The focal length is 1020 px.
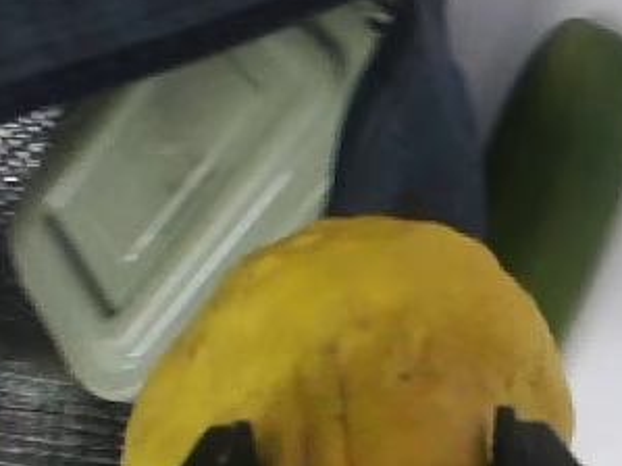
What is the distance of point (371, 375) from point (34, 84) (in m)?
0.097

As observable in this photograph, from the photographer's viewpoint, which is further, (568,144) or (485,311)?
(568,144)

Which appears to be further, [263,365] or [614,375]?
[614,375]

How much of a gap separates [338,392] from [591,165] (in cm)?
22.5

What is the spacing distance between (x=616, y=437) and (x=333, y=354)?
0.244 metres

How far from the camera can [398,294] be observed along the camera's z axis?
132 millimetres

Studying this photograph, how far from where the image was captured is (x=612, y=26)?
1.146ft

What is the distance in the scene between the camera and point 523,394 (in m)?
0.127

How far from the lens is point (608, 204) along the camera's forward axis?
1.070 feet

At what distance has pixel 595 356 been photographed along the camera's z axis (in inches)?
13.51

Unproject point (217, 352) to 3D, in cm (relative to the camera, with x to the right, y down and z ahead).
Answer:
(-1.3, 1.6, 13.8)

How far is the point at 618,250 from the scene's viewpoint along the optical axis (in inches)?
13.53

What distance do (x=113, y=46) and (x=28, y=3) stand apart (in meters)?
0.017

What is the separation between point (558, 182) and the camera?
0.321 metres

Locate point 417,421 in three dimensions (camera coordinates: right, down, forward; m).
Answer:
(0.012, 0.022, 0.115)

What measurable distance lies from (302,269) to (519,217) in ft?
0.636

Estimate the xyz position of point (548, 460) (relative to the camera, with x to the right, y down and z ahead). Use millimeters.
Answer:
(24, 23, 103)

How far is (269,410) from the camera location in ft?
0.401

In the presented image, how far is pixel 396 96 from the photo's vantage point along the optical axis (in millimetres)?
260

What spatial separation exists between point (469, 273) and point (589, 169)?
0.196 m

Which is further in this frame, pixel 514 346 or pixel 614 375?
pixel 614 375
